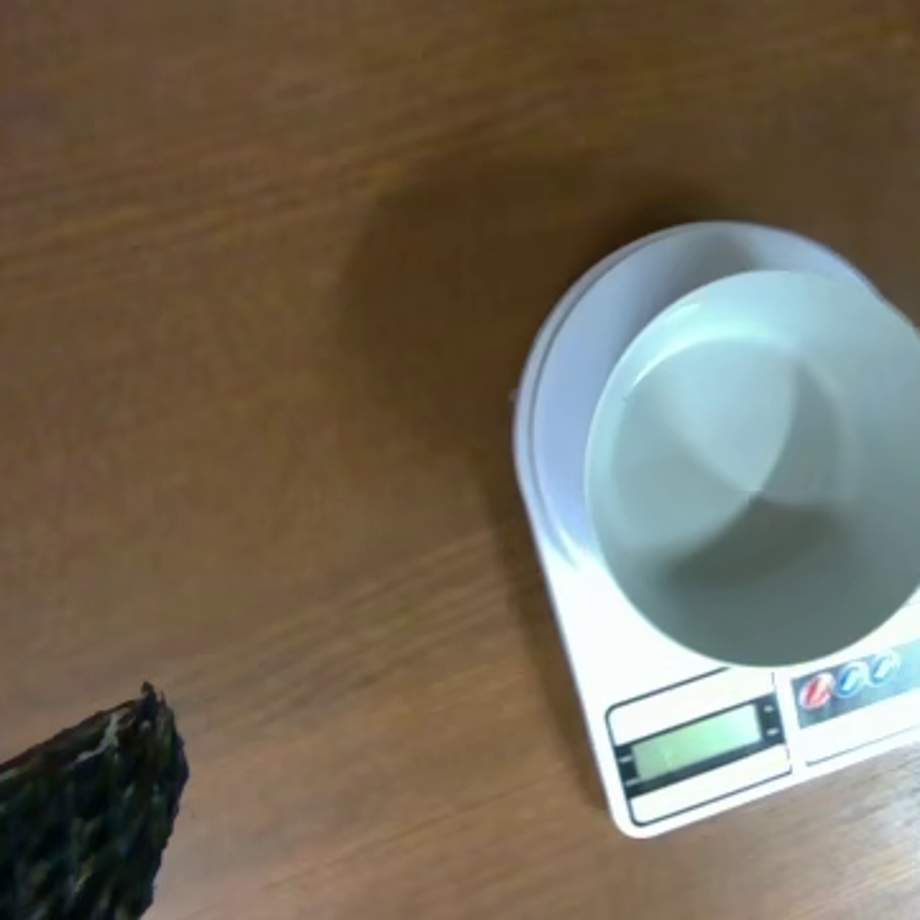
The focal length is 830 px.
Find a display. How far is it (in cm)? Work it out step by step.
Pixel: (724, 732)
Endpoints: (633, 765), (756, 721)
Span in pixels = √((756 − 633)² + (765 − 721)²) = 131 px
Real span ≈ 5.1 cm
Depth = focal length × real span / span in pixels = 830 × 5.1 / 131 = 32.3 cm
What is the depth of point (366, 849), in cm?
32.1
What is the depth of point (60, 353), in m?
0.289
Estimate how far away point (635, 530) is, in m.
0.284
